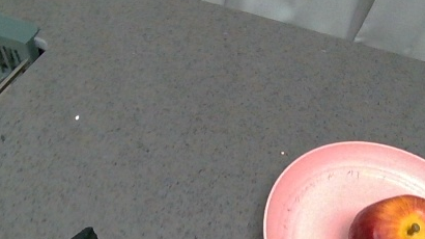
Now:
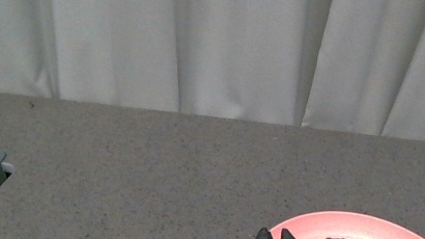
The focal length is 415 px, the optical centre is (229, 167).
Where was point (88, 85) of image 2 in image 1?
out of view
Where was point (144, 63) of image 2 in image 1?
out of view
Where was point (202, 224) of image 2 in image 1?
[236, 134]
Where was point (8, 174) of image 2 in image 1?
[41, 50]
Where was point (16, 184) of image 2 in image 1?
[48, 63]
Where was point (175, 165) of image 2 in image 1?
[214, 66]
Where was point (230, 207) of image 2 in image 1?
[267, 120]
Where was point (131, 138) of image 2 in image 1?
[170, 29]
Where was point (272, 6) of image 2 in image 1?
out of view
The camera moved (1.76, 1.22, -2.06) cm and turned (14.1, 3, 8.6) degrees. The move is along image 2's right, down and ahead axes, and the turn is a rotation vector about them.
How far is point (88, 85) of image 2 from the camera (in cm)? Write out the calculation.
Same point in image 1: out of view, so can't triangulate
Depth by eye ≈ 67.6 cm
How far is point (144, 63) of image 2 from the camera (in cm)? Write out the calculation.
Same point in image 1: out of view, so can't triangulate
Depth by eye ≈ 63.7 cm
